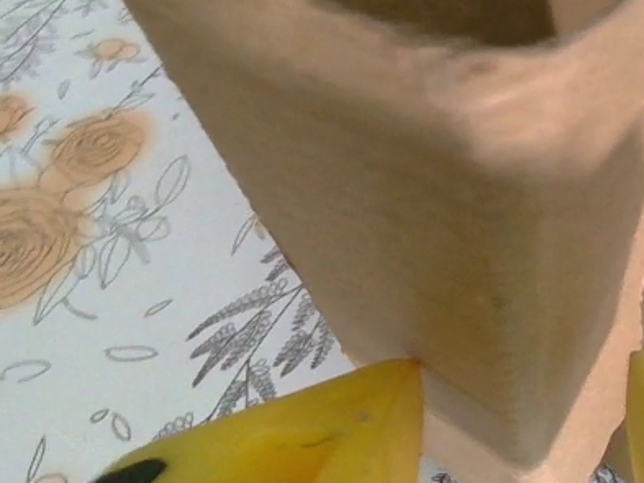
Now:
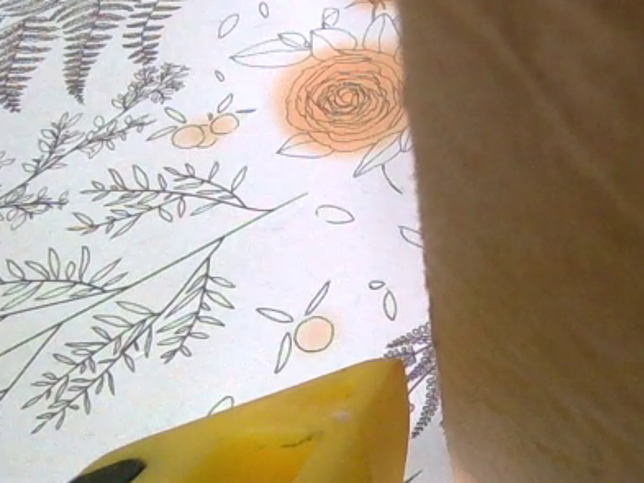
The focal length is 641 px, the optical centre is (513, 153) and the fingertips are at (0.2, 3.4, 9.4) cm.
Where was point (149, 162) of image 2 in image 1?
out of view
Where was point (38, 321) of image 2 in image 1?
out of view
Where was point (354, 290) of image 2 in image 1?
[76, 432]
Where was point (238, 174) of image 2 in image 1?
out of view
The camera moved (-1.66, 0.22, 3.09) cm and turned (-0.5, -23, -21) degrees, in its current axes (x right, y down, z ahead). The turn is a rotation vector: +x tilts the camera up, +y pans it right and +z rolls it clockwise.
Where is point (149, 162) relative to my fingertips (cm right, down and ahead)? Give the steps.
In image 1: out of view, so can't triangulate
Depth by eye ≈ 18.2 cm
Right of the camera = (x - centre x) * depth / focal length = (149 - 513) * 18.2 / 641 = -10.3 cm
Down from the camera = (y - centre y) * depth / focal length = (162 - 153) * 18.2 / 641 = 0.3 cm
From the fingertips = (right, down, depth) - fingertips = (-10.3, 0.3, 18.2) - (0.2, 3.4, 9.4) = (-10.5, -3.1, 8.8) cm
Is that point where the fingertips would close? no
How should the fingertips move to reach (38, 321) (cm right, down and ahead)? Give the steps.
In image 1: out of view, so can't triangulate
Depth by eye ≈ 15.1 cm
Right of the camera ≈ -11.4 cm
Down from the camera ≈ 4.0 cm
From the fingertips = (right, down, depth) - fingertips = (-11.4, 4.0, 15.1) - (0.2, 3.4, 9.4) = (-11.6, 0.6, 5.7) cm
Is that point where the fingertips would close? no
